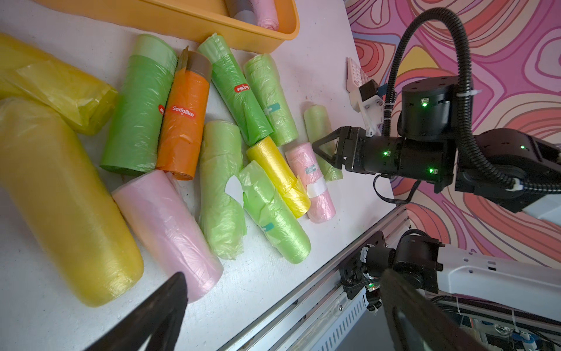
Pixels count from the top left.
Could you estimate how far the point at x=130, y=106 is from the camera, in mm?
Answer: roughly 198 mm
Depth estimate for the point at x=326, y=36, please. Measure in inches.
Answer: roughly 21.1 in
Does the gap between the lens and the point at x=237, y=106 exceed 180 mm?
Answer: yes
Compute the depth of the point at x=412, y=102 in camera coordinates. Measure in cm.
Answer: roughly 24.1 cm
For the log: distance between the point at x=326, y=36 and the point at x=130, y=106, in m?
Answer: roughly 0.522 m
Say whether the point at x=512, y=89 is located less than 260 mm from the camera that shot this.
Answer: no
